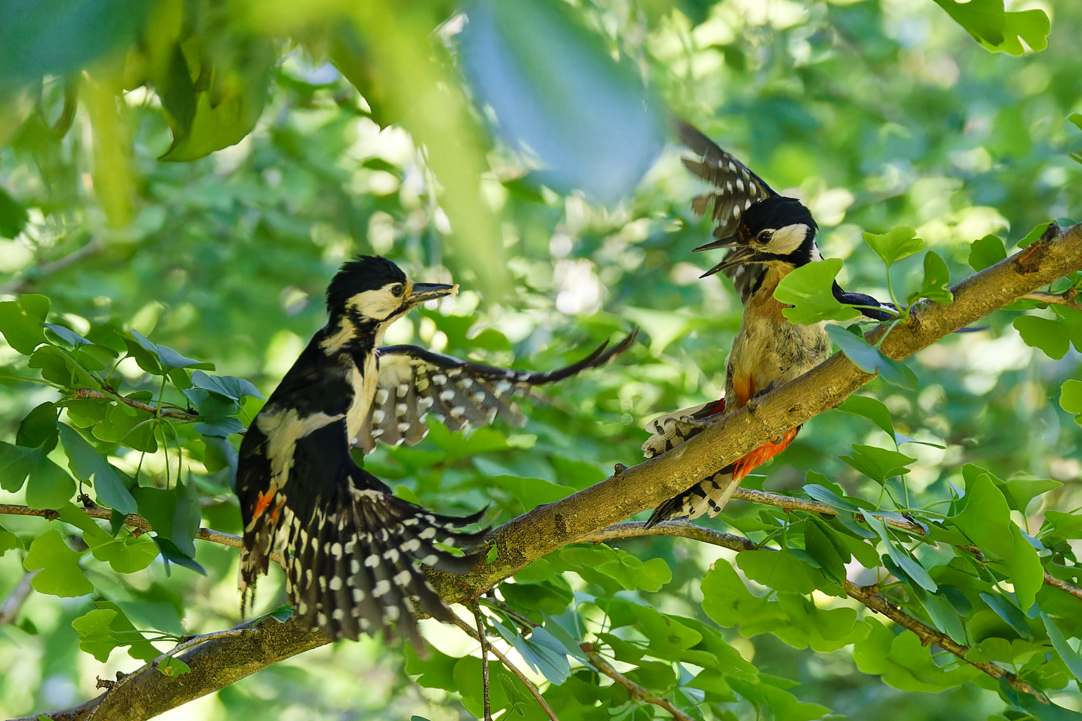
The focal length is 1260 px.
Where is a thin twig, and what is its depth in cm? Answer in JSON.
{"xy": [851, 591], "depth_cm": 65.5}
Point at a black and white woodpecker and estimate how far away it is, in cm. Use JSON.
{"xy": [763, 323], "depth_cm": 72.7}
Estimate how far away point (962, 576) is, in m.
0.66
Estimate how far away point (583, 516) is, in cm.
63.4
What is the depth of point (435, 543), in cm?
66.2
